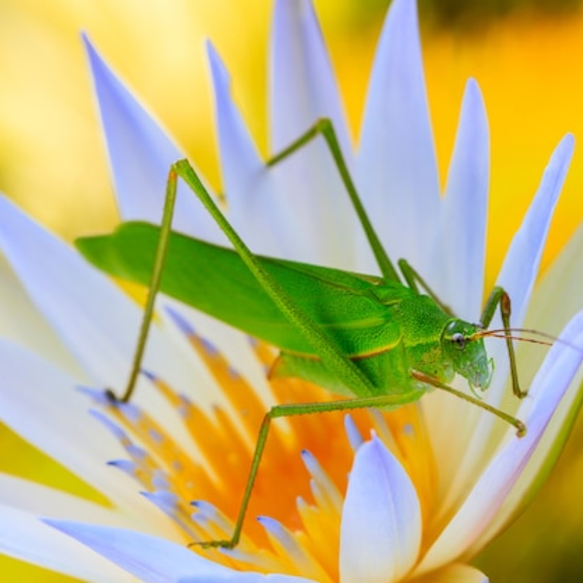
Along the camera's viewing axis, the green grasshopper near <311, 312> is 5 in out.
